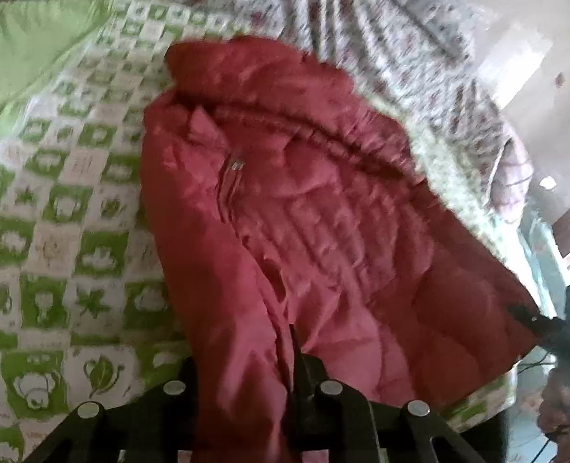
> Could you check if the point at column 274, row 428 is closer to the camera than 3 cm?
no
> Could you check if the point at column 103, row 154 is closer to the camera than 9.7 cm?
no
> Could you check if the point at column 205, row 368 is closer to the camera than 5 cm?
no
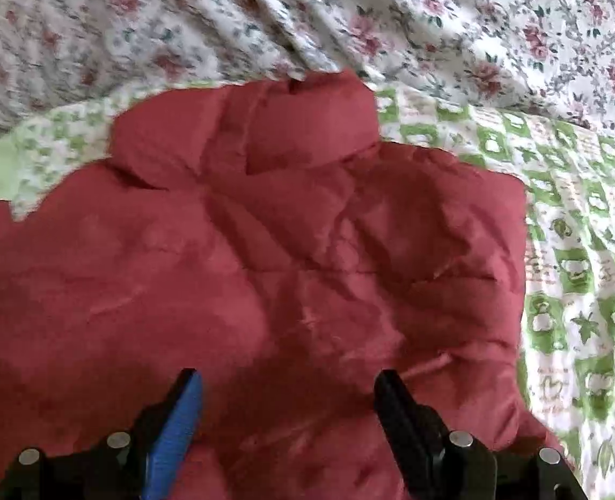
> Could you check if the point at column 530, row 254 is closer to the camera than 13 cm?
no
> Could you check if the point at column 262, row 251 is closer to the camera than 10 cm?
no
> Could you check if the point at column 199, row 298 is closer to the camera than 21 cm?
yes
